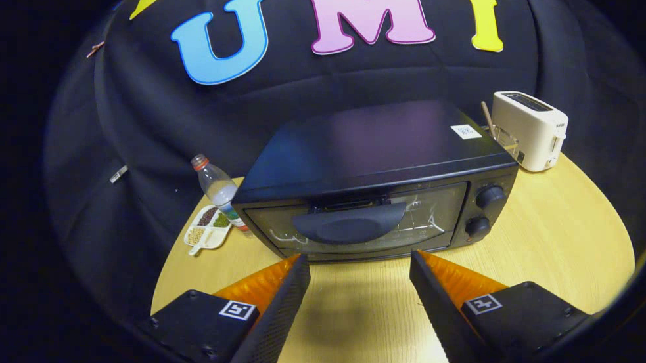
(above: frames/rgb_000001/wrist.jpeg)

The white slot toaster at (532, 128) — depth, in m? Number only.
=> 0.252
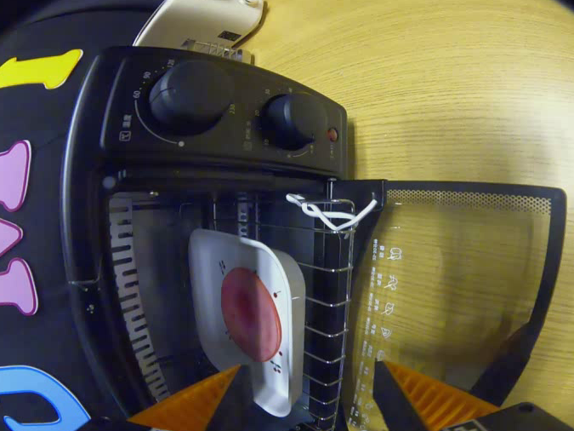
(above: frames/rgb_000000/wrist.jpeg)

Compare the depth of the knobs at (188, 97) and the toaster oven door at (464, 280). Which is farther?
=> toaster oven door
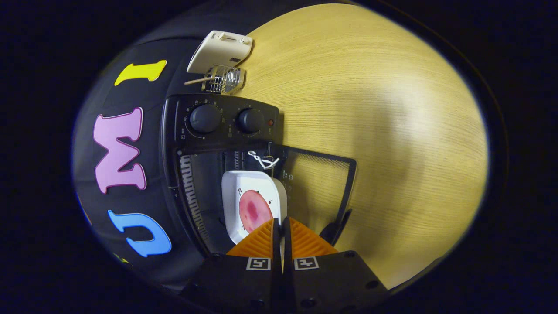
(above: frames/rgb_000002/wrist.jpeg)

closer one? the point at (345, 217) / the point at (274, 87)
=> point at (345, 217)
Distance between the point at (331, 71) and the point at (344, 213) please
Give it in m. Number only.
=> 0.238
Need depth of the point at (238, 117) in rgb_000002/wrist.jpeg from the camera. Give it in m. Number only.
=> 0.170
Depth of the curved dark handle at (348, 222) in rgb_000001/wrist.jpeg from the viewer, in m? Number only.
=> 0.177
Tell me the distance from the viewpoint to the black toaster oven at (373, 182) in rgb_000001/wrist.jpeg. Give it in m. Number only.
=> 0.172
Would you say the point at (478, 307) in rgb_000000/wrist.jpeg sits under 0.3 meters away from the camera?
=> yes
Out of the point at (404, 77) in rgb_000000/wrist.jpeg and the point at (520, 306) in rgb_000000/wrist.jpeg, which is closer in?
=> point at (520, 306) in rgb_000000/wrist.jpeg
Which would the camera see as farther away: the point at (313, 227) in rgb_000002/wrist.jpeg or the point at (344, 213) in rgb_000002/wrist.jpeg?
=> point at (313, 227) in rgb_000002/wrist.jpeg
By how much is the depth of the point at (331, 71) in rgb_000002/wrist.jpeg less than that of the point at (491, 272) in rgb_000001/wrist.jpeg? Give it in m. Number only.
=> 0.027
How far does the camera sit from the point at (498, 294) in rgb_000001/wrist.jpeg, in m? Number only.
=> 0.057
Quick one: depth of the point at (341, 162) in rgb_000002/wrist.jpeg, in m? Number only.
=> 0.170
